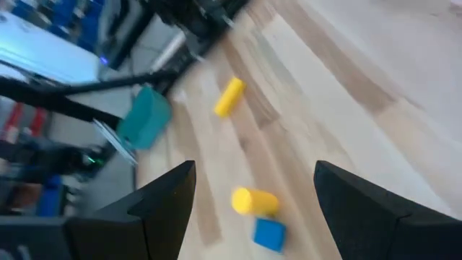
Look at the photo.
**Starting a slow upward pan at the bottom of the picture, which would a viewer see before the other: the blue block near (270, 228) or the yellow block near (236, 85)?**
the blue block

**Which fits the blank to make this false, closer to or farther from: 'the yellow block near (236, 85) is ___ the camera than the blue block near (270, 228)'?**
closer to

